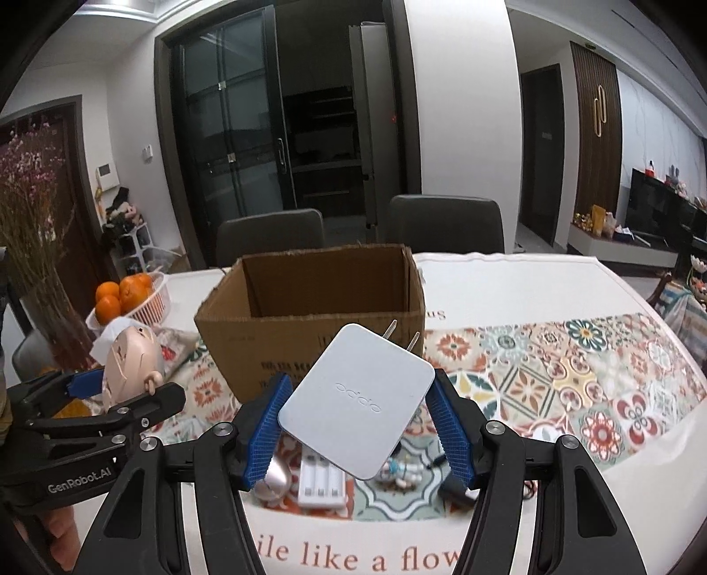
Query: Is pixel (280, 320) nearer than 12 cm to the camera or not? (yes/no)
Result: No.
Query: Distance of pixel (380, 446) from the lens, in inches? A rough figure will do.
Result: Approximately 3 in.
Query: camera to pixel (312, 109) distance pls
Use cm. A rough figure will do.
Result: Approximately 264 cm.
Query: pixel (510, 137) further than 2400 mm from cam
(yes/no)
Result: No.
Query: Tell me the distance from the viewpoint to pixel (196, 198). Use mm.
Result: Approximately 1496 mm.
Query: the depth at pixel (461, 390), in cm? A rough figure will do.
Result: Approximately 32 cm.
